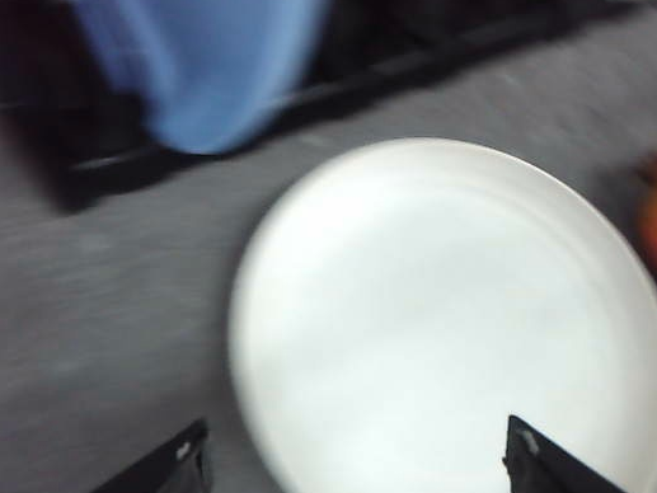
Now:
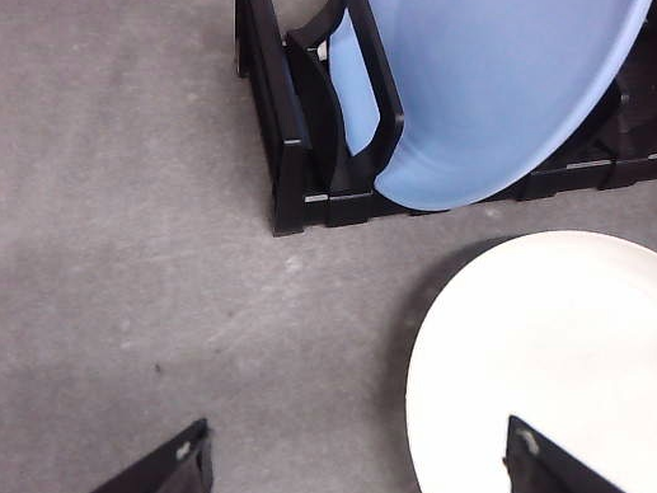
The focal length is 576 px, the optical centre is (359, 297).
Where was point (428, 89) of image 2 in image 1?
[196, 12]
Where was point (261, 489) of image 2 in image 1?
out of view
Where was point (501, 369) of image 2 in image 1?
[346, 306]
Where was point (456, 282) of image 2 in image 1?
[274, 226]
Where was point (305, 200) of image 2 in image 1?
[79, 168]
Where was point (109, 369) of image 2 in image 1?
out of view
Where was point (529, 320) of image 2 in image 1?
[368, 248]
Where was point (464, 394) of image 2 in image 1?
[309, 343]
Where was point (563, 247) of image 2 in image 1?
[388, 161]
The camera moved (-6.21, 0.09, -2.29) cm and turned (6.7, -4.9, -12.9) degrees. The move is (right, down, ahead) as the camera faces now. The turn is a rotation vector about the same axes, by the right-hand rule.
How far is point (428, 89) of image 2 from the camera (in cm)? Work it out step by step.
Match in image 1: (196, 12)
Lens distortion: small
With the camera's turn undone = (196, 12) rotated by (-6.7, 4.9, 12.9) degrees = (310, 73)
Disparity in x = 310 − 428 = -118 px
Pixels from centre = 310 − 359 = -49 px
Depth = (focal length × move right − pixels from centre × move ahead) / disparity = (576 × (-6.21) − (-49) × (-2.29)) / (-118) = (-3576.96 − 112.21) / (-118) = -3689.17 / (-118) = 31.3 cm
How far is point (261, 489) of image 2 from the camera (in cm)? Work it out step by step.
Match in image 1: out of view, so can't triangulate
Depth ≈ 26.6 cm
